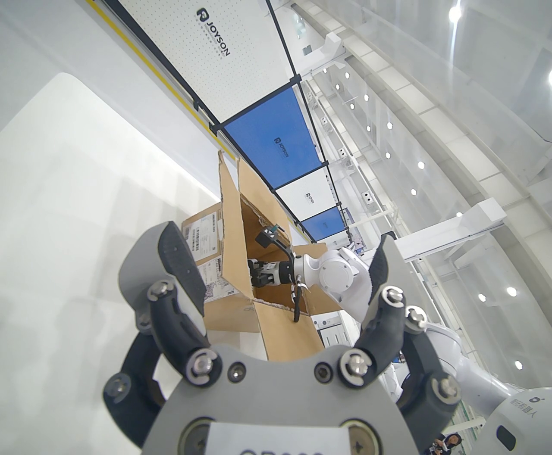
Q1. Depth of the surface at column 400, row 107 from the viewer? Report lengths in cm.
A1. 539.6

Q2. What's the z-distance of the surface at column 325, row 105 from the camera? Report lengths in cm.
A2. 716.3

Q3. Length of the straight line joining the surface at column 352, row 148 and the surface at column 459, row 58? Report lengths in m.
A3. 3.635

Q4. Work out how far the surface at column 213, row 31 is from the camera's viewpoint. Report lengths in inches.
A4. 67.5

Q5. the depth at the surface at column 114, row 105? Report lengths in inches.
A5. 48.7

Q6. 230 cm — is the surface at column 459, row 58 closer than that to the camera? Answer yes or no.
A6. no

